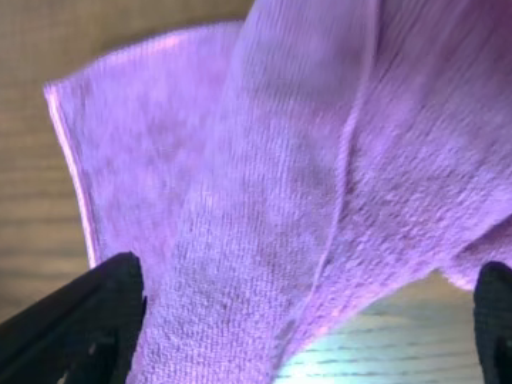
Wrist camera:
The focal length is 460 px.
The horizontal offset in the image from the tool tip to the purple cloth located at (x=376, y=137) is 0.029 m to the right.
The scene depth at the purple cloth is 0.198 m.
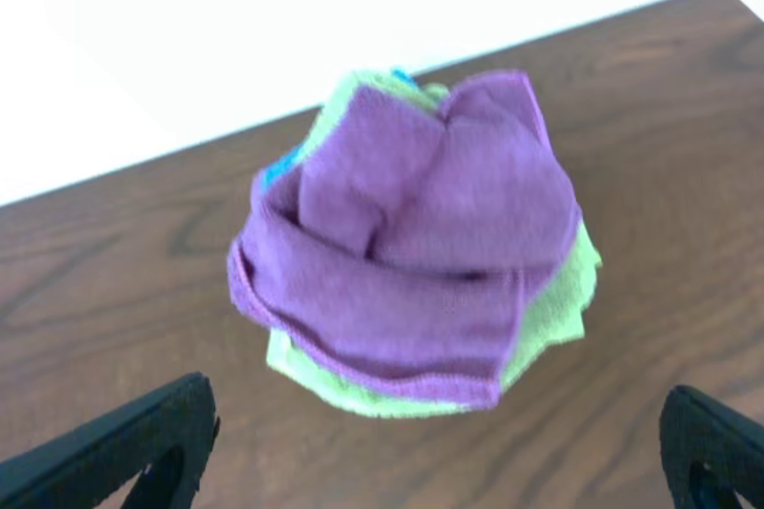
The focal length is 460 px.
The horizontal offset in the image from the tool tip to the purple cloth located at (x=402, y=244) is 0.015 m to the left.
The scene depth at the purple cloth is 0.210 m.
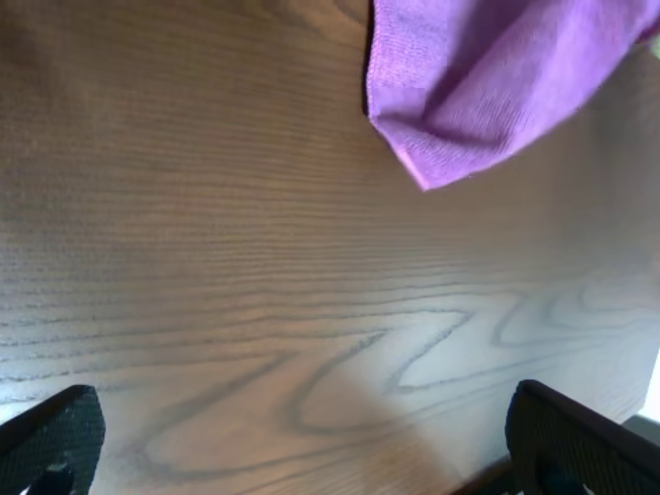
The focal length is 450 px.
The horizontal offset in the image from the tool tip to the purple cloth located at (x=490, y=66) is 0.123 m to the right.
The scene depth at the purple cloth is 0.282 m.
